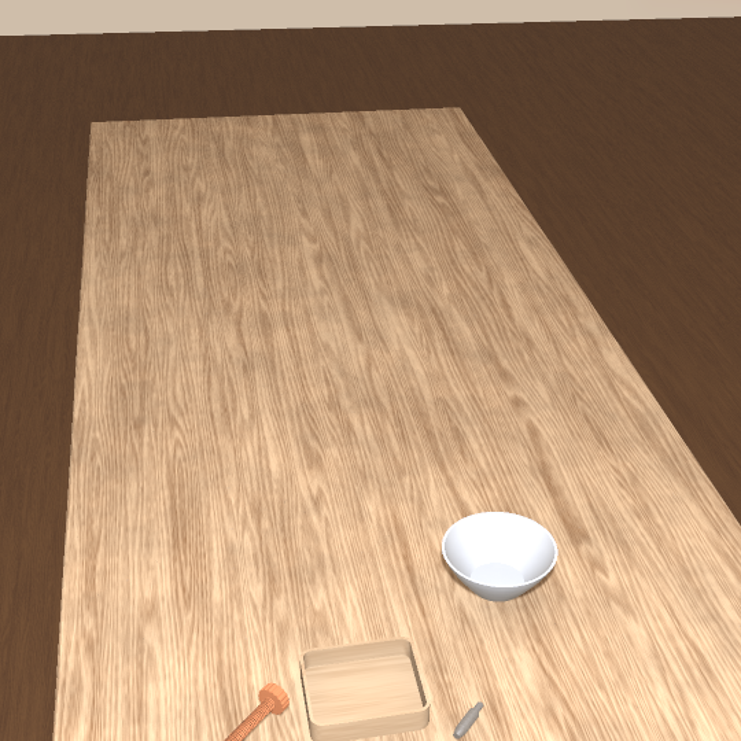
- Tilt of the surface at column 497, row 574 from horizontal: 0 deg
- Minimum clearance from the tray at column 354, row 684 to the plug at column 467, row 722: 2.2cm
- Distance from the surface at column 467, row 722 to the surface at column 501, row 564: 19.3cm
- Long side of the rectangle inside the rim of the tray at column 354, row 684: 8.7cm
